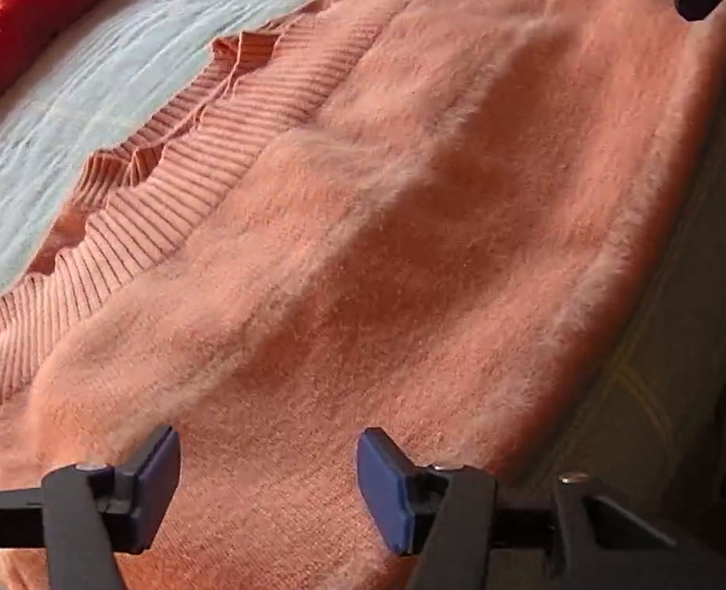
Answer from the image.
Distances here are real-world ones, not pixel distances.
line length the point at (x=685, y=213) to the point at (x=499, y=356): 10.0 cm
line length the point at (x=562, y=45) to the point at (x=248, y=567): 28.3 cm
line length the point at (x=552, y=113) to the point at (x=152, y=131): 26.6 cm
the point at (x=152, y=131) depth estimate: 37.6 cm
estimated depth of the point at (x=248, y=567): 17.0 cm
